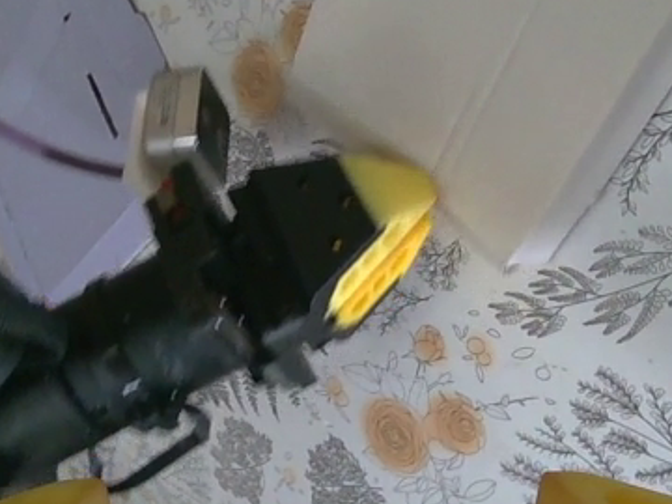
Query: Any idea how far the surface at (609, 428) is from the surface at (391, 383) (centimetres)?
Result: 10.9
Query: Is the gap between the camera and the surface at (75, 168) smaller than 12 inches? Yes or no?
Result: No.
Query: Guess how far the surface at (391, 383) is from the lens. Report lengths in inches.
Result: 14.2
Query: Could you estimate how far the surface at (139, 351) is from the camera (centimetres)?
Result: 25.9
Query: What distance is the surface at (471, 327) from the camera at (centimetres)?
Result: 32.0
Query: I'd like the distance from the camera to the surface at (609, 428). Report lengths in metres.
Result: 0.286
